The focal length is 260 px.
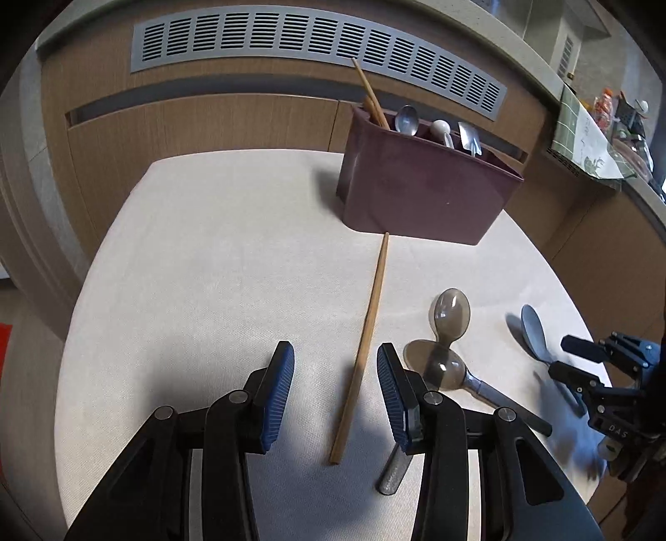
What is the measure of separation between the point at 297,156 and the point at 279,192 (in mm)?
104

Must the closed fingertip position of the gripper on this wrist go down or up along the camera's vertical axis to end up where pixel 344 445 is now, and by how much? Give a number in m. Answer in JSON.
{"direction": "down", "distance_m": 0.056}

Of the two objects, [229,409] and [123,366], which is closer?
[229,409]

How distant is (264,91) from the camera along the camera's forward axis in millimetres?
269

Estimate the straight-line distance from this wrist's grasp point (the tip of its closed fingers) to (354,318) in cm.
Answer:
5.1

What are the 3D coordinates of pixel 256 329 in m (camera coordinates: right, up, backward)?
(-0.050, -0.031, -0.157)

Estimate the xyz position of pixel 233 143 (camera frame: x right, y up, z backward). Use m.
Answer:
(-0.144, 0.198, -0.309)

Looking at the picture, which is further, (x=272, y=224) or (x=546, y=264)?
(x=546, y=264)

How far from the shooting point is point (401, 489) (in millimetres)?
106

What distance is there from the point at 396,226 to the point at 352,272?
0.08 meters

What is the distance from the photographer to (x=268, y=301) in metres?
0.17

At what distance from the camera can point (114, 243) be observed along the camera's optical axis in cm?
17.3

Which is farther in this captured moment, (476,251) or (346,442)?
(476,251)

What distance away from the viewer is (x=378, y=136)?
0.17 metres

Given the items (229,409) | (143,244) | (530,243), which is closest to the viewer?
(229,409)

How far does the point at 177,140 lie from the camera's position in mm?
276

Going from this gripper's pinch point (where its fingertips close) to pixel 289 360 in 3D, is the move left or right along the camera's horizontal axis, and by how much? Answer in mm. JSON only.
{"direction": "left", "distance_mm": 20}

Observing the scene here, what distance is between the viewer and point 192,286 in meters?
0.17

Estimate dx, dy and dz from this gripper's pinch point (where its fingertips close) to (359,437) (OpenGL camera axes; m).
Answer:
(0.015, -0.053, 0.005)

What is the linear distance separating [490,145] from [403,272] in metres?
0.41

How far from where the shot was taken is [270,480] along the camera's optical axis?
10.0 centimetres

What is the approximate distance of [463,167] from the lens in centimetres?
19.2

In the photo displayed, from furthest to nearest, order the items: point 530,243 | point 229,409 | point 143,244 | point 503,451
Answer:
point 530,243 > point 143,244 > point 229,409 > point 503,451

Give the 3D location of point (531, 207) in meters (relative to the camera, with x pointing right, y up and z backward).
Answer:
(0.551, 0.205, -0.537)

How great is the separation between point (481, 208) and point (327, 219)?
0.543ft

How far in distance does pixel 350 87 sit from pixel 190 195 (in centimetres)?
26.0

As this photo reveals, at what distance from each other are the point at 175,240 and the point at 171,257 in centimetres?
2.2
